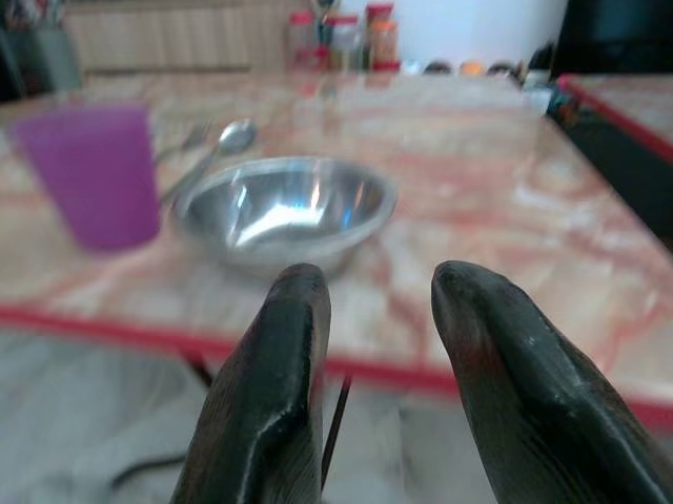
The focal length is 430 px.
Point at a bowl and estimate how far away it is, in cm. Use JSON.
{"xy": [281, 210], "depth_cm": 28.2}
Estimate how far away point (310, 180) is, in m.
0.283
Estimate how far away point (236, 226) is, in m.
0.268
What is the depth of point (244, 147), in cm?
46.0
